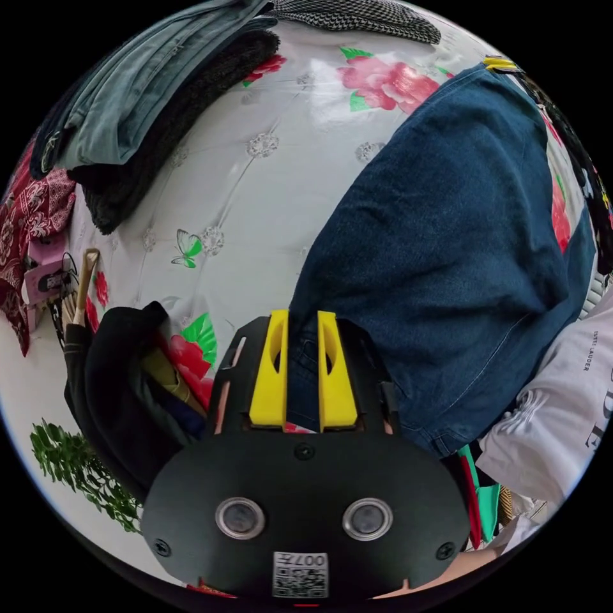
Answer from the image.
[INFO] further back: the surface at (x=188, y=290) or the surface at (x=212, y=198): surface at (x=188, y=290)
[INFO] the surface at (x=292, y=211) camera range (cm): 18.1
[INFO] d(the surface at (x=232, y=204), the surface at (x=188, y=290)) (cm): 13.3
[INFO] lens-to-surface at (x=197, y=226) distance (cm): 19.4
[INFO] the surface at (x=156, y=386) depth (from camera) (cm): 19.6
